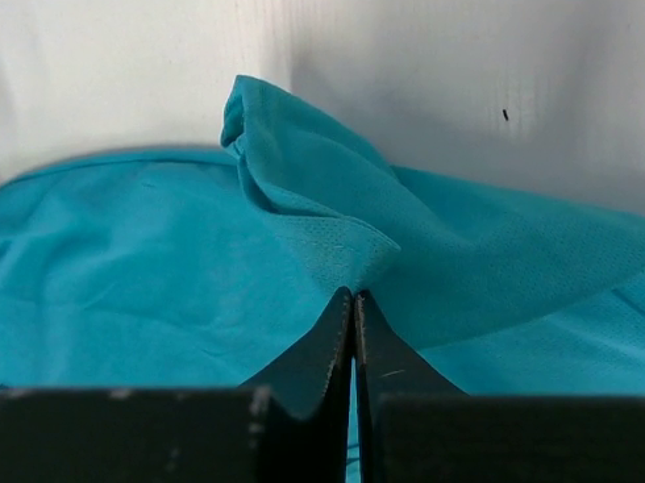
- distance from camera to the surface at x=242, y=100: 20.2 cm.
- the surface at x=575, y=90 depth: 17.4 cm.
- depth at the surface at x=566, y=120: 17.9 cm.
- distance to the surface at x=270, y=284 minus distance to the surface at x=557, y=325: 8.5 cm.
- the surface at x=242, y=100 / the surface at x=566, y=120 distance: 12.2 cm.
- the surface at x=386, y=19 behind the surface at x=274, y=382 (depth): 11.9 cm.
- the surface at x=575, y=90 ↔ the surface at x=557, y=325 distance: 9.0 cm.
